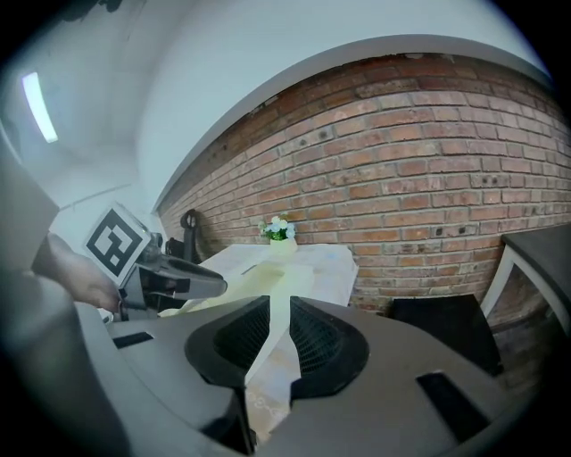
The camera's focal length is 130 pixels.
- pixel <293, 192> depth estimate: 58.1 cm
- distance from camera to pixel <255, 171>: 64.1 cm
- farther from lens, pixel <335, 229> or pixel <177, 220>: pixel <177, 220>
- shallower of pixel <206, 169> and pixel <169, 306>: pixel <169, 306>
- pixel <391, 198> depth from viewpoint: 39.8 cm
